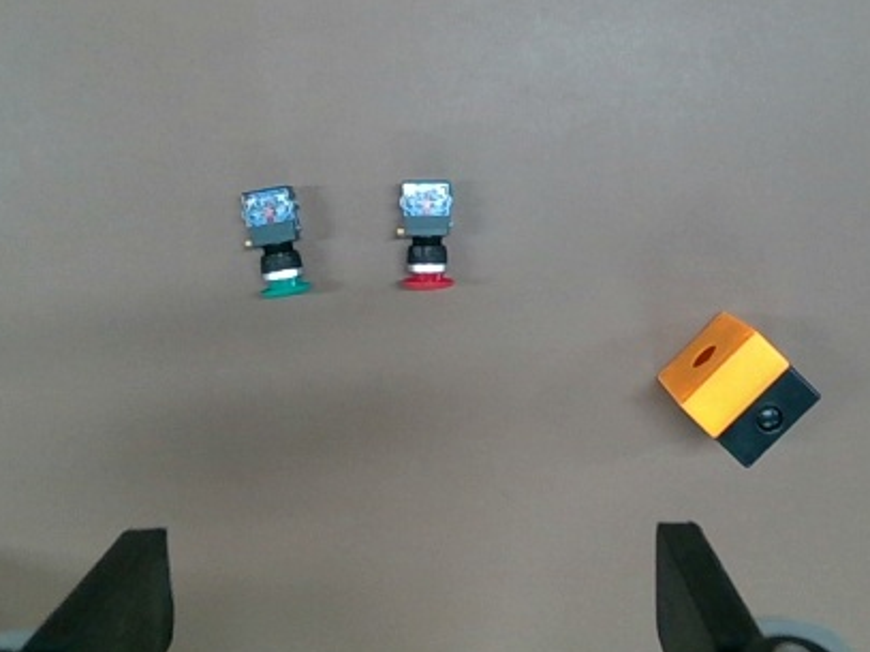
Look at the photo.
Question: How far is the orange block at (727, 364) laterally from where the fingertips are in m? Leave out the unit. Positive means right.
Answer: 0.188

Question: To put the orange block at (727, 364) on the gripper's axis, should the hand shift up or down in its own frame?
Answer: down

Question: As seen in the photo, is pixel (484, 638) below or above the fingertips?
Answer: below

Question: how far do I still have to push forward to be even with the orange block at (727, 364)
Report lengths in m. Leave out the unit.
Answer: 0.381

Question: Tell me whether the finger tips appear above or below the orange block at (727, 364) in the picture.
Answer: below

